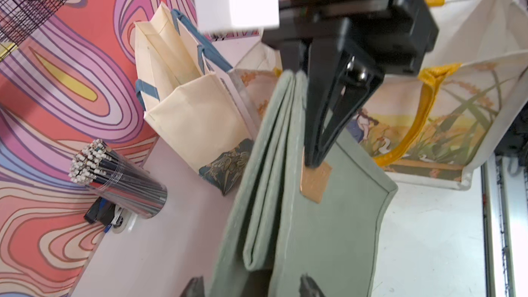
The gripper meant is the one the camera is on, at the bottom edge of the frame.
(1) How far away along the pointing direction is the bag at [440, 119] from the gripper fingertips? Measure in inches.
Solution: The bag at [440, 119]: 9.1 in.
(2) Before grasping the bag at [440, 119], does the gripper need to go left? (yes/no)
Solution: no
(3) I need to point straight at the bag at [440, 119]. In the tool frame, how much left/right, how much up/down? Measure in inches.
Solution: The gripper should go 9.2 in to the right and 0.9 in down.
